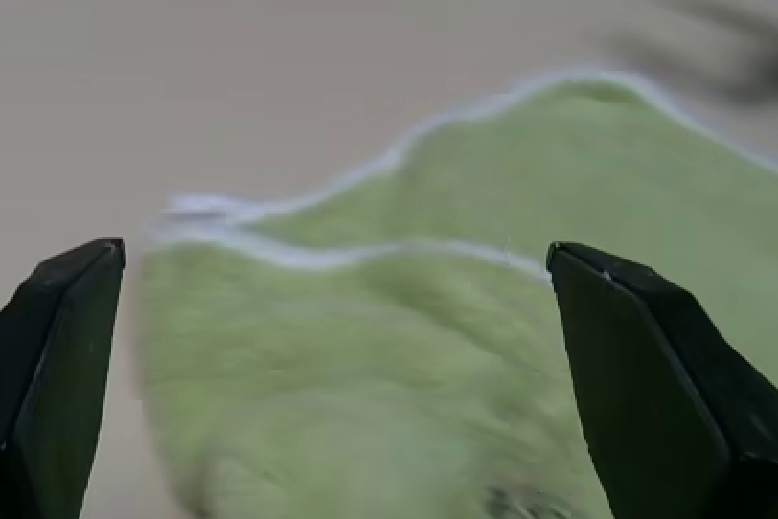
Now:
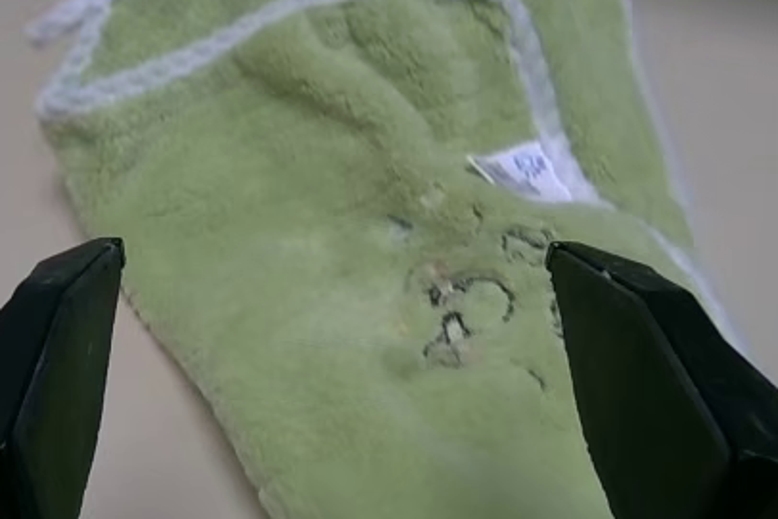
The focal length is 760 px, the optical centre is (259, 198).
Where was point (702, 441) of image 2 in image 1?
on the gripper
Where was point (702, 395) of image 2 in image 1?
on the gripper
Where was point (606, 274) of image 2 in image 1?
on the gripper
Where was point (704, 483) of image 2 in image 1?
on the gripper
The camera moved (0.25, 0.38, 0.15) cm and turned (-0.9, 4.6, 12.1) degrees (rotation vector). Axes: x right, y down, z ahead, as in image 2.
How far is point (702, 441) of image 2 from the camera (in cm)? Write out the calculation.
In image 1: it moves with the camera, so can't triangulate
Depth ≈ 7.6 cm
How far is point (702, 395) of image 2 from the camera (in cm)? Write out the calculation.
In image 1: it moves with the camera, so can't triangulate
Depth ≈ 7.8 cm
